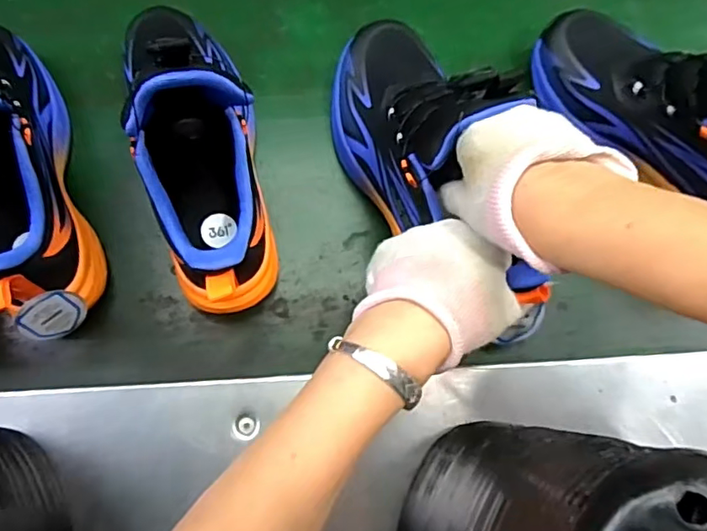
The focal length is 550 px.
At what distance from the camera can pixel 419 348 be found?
28.9cm

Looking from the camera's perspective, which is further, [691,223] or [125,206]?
[125,206]

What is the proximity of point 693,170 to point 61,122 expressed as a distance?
1.561 feet

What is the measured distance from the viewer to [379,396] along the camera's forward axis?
0.277m

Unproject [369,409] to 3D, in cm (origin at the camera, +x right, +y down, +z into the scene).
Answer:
(0.7, 7.2, 27.5)

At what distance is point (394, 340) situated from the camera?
0.288 m

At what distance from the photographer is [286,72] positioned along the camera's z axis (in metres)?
0.486

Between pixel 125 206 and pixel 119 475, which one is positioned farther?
pixel 125 206

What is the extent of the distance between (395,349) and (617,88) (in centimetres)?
28.4

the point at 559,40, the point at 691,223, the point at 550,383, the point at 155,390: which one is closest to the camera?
the point at 691,223

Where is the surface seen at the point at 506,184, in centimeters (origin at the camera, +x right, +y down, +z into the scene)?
(7.4, -3.9, 28.7)

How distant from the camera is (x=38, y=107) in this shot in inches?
15.99

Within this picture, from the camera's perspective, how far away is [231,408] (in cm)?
38.9

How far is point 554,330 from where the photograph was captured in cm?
45.4

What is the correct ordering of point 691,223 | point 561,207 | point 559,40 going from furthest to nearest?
point 559,40 > point 561,207 > point 691,223

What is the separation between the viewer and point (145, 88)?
30.2 cm

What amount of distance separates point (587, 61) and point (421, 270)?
0.815 ft

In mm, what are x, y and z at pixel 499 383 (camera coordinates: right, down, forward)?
(105, 87, 418)

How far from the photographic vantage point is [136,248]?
16.88 inches

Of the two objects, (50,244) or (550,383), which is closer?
(50,244)

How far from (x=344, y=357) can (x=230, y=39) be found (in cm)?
33.4

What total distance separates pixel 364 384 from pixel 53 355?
0.271m

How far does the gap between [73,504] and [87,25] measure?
401 millimetres
